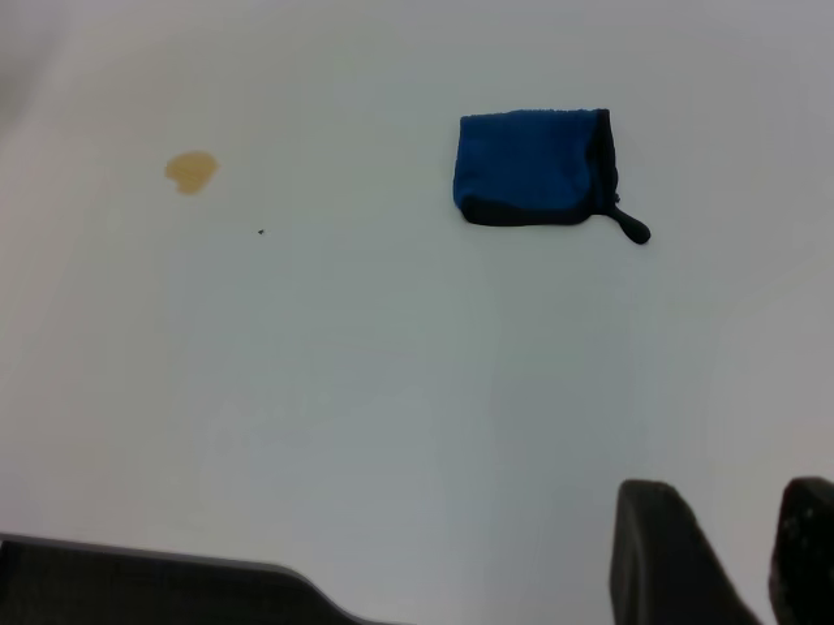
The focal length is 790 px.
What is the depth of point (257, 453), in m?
0.505
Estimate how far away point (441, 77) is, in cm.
69.2
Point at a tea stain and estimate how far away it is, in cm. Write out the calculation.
Position in the image: (189, 171)
Opposite edges: (174, 185), (208, 152)
Span in the image = sqrt((208 - 174)^2 + (185 - 152)^2) = 47 px
Actual span: about 4.0 cm
Distance from the camera = focal length * actual span / span in the image = 790 * 4.0 / 47 = 67.2 cm
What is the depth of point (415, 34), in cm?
72.4
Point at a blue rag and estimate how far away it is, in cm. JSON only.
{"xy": [531, 166], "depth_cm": 62.2}
